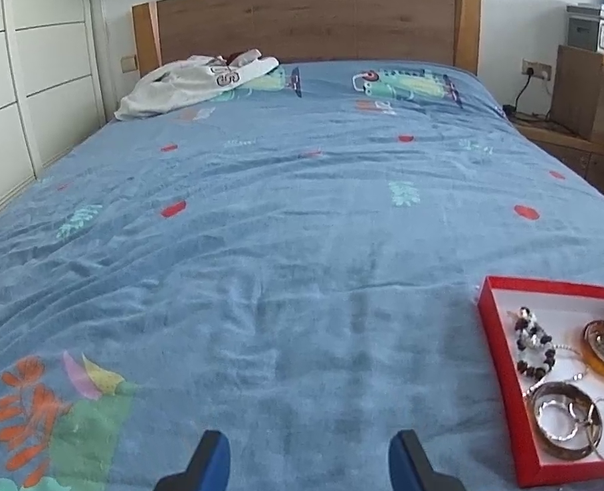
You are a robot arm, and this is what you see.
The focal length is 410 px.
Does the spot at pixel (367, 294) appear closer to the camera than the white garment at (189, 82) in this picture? yes
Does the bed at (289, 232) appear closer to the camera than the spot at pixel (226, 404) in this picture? no
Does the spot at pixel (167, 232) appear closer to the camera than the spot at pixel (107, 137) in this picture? yes
